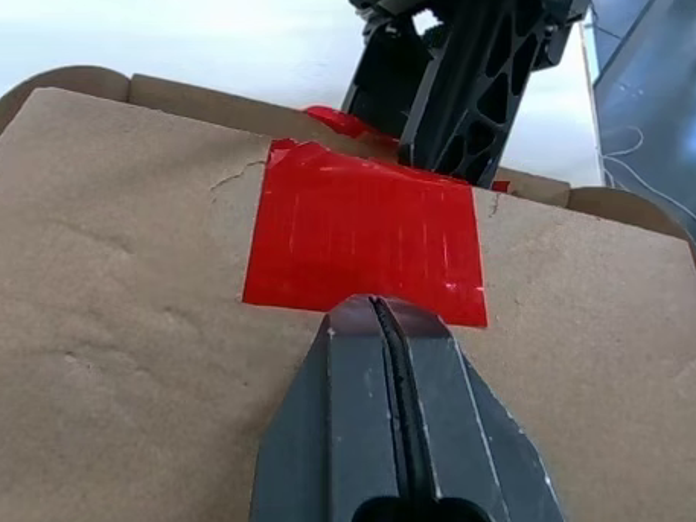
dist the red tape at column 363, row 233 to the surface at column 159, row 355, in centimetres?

4.8cm.

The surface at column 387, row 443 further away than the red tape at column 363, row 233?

Nope.

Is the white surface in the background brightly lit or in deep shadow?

Brightly lit

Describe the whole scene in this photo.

A dark gripper with its jaws close together points at a brown cardboard surface with a patch of red tape at its edge. Beyond the edge, a black mechanical part reaches in from above. A bright white surface fills the background, with a grey floor and a pale cable visible at the right.

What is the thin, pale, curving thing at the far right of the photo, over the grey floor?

A cable

